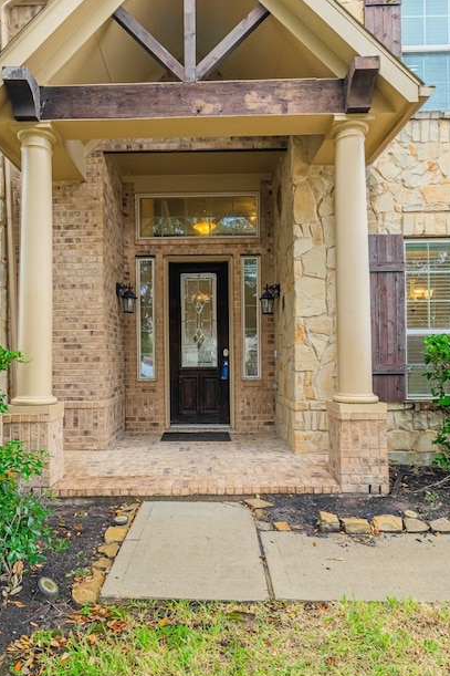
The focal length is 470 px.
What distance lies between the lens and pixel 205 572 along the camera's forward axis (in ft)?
8.67

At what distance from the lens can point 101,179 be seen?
18.3 ft

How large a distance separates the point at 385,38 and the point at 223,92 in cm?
252

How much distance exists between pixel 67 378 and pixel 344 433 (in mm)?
3166

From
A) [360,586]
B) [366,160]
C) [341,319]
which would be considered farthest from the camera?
[366,160]

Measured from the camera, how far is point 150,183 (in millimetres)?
6757

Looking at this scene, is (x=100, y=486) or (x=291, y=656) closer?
(x=291, y=656)

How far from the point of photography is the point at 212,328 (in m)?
7.08

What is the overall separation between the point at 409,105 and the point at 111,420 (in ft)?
14.8

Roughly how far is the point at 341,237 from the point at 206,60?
1.84 meters

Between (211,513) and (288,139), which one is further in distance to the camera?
(288,139)

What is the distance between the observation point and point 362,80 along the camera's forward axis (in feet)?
12.9

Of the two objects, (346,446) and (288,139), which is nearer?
(346,446)

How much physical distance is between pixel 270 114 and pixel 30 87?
1.97 meters

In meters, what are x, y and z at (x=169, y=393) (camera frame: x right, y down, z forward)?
(-0.83, 0.83, 6.92)

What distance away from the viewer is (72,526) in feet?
10.8

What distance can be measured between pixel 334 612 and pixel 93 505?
2.13 m

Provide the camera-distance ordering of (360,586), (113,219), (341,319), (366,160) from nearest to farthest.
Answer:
(360,586), (341,319), (366,160), (113,219)

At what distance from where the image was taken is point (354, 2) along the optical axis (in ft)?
17.6

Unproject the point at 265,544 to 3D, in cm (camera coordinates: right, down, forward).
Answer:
(26, 136, 306)

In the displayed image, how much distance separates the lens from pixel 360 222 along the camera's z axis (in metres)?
4.17

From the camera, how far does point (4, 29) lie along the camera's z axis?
5523 mm

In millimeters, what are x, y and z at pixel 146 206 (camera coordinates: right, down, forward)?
(-1167, -1925, 6929)
